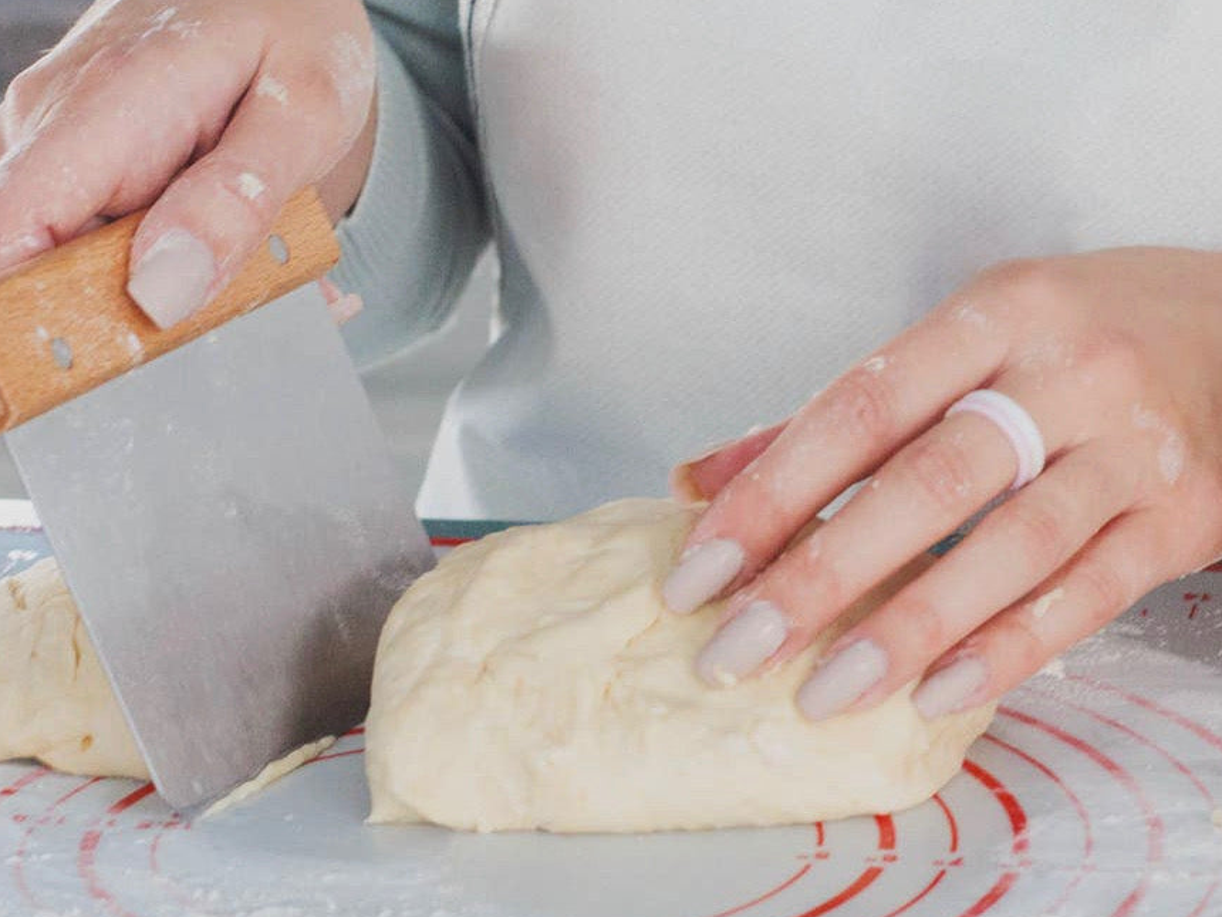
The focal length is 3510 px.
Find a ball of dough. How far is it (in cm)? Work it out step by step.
Position in the image: (613, 697)
Opposite edges: (377, 658), (958, 762)
Size in the image = sqrt((958 - 377)^2 + (762 - 658)^2) = 590 px
Actual size ≈ 14.4 cm
Depth = focal length * actual size / size in the image = 3510 * 14.4 / 590 = 85.7 cm
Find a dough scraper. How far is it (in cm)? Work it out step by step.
Position in the image: (195, 486)
Opposite edges: (74, 240), (316, 734)
Size in the image = sqrt((316 - 74)^2 + (734 - 240)^2) = 550 px
Actual size ≈ 13.7 cm
Depth = focal length * actual size / size in the image = 3510 * 13.7 / 550 = 87.4 cm
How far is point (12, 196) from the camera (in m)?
0.860
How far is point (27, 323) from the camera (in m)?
0.822
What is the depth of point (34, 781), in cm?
88.7
